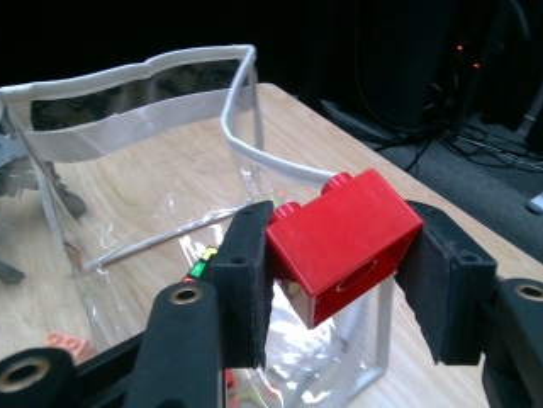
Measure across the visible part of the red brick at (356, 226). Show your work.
Physical span ~ 3.5 cm
Edge pixels: (280, 278), (401, 197)
Span in pixels = sqrt((401 - 280)**2 + (278 - 197)**2) = 146 px
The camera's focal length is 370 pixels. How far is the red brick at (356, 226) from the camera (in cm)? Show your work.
Depth = focal length * physical span / span in pixels = 370 * 3.5 / 146 = 8.9 cm
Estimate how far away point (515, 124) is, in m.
2.02
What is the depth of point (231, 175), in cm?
49.7
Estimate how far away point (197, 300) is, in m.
0.07
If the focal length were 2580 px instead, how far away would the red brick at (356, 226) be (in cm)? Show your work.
Depth = focal length * physical span / span in pixels = 2580 * 3.5 / 146 = 61.8 cm
